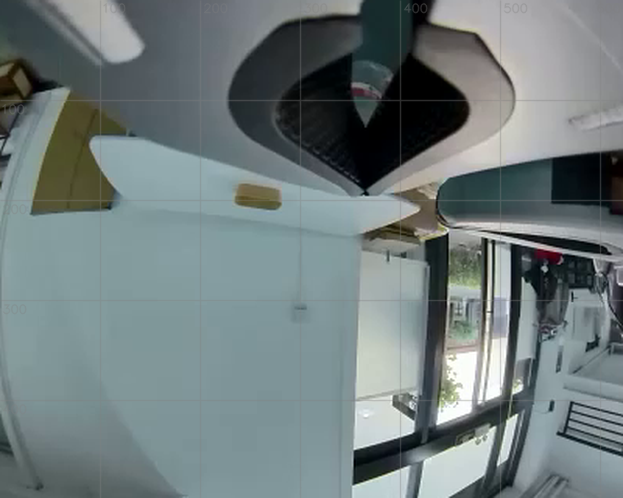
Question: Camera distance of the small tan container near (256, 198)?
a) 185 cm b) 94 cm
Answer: b

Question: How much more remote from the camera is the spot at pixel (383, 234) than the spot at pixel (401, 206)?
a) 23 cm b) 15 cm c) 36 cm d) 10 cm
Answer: c

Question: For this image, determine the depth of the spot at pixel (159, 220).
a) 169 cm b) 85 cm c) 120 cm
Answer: c

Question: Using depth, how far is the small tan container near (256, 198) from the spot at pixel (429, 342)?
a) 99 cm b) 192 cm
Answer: b

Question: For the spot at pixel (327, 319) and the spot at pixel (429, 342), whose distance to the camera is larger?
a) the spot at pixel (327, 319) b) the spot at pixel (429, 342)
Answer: b

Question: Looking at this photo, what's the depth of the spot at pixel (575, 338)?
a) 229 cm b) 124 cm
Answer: a

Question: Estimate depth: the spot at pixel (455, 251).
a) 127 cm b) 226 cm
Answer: b

